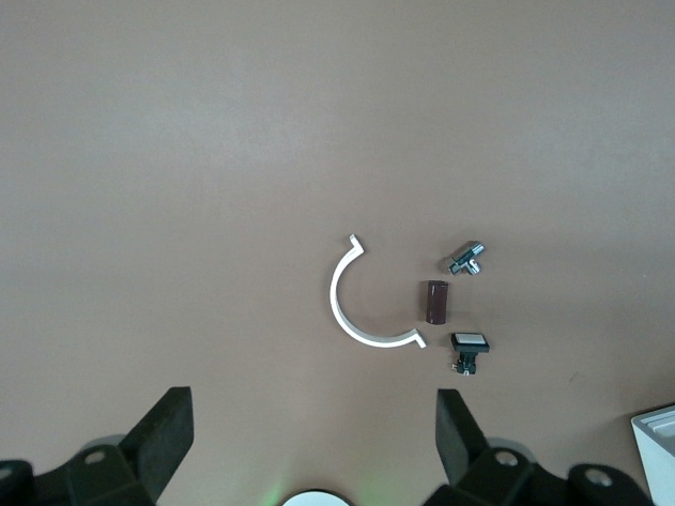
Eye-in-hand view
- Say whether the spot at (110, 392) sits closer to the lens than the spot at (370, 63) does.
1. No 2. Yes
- 1. No
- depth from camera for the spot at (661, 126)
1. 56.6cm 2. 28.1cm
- 1. 56.6cm
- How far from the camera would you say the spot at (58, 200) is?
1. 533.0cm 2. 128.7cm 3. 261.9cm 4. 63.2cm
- 4. 63.2cm
